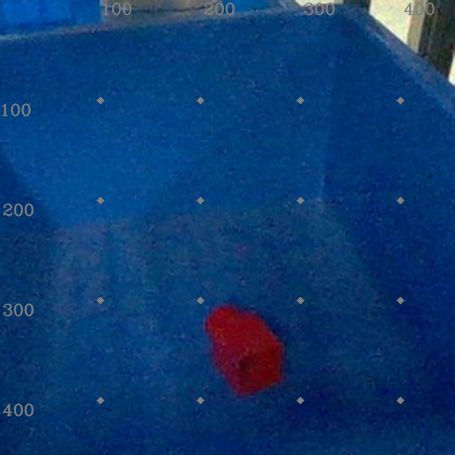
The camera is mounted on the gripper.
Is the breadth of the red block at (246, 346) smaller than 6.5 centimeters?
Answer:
yes
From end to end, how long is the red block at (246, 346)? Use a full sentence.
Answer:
Taking its longest dimension, the red block at (246, 346) measures about 6.2 centimeters.
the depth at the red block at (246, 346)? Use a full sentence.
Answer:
In this image, the depth of the red block at (246, 346) is roughly 47.8 centimeters.
